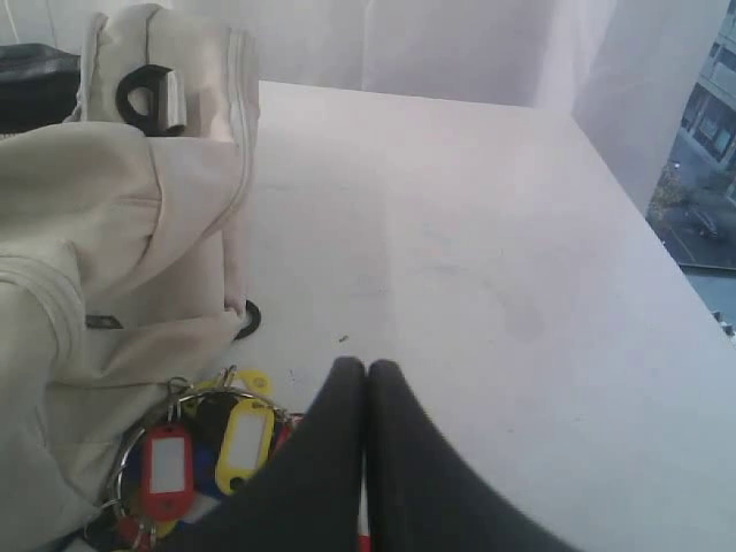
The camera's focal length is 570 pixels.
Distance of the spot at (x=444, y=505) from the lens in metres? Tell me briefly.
Maybe 0.068m.
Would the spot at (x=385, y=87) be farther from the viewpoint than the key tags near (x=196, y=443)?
Yes
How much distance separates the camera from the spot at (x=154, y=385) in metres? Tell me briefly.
I'd estimate 0.267m.
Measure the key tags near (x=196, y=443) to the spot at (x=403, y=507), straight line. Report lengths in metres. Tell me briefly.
0.212m or so.
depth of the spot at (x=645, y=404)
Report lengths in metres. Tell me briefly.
Estimated at 0.326m.
